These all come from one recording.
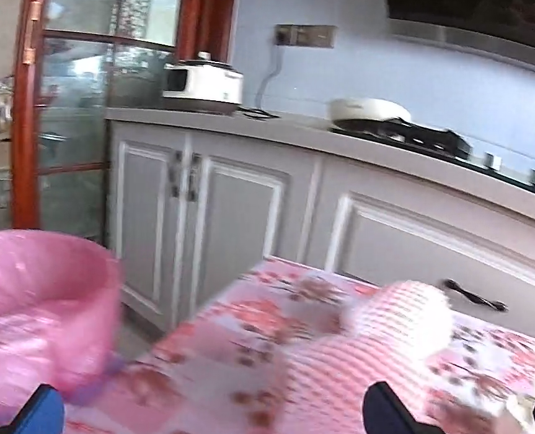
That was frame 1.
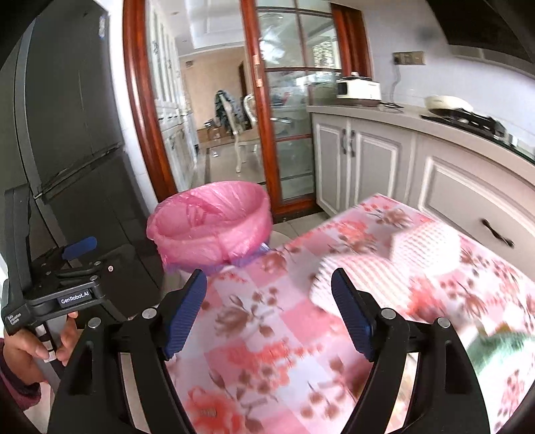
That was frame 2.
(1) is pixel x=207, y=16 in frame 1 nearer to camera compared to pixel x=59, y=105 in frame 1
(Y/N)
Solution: N
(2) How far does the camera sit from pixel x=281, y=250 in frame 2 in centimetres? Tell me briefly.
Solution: Around 36.3 cm.
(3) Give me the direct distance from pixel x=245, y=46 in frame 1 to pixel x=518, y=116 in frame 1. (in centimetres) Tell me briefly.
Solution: roughly 108.7 cm
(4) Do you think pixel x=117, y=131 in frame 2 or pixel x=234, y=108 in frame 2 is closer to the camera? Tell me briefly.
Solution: Pretty sure it's pixel x=117, y=131 in frame 2.
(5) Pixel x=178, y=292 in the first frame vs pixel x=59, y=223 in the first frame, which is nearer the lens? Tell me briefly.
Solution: Pixel x=178, y=292 in the first frame is the nearer one.
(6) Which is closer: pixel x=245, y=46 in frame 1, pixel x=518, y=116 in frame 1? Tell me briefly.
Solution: It's pixel x=518, y=116 in frame 1.
